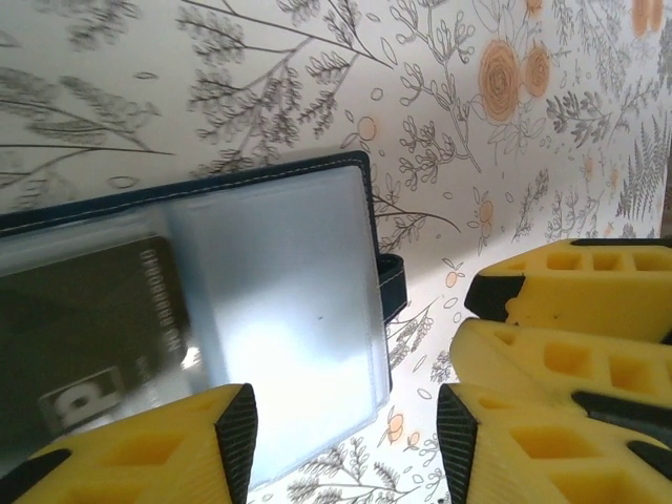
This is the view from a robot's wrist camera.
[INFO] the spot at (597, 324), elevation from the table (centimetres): 7.5
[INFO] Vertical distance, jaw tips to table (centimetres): 5.1
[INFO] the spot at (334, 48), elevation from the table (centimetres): 0.0
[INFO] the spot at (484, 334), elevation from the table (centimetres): 6.1
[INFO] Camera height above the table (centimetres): 11.5
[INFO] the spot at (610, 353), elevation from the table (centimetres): 8.8
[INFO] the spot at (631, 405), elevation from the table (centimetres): 9.6
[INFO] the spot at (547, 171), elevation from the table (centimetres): 0.0
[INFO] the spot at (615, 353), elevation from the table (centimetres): 8.9
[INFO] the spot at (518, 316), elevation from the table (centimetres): 5.5
